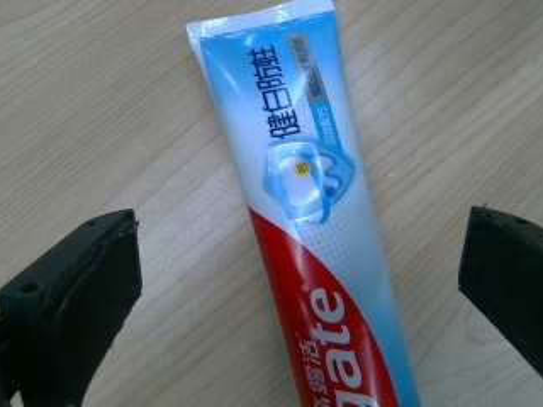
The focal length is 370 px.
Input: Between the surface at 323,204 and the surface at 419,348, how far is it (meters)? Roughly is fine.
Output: 0.07 m.
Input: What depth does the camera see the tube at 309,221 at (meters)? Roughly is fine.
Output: 0.12 m.
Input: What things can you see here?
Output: A tube of toothpaste on a wood-grain surface, with two black gripper fingers at the edges.
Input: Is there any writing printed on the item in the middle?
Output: Yes, there is.
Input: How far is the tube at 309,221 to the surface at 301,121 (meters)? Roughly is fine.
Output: 0.04 m.
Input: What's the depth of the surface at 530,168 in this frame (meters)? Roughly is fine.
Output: 0.14 m.
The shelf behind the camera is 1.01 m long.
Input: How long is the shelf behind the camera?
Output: 1.01 m
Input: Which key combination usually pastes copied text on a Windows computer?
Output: Ctrl+V
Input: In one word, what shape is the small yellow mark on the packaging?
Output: Round
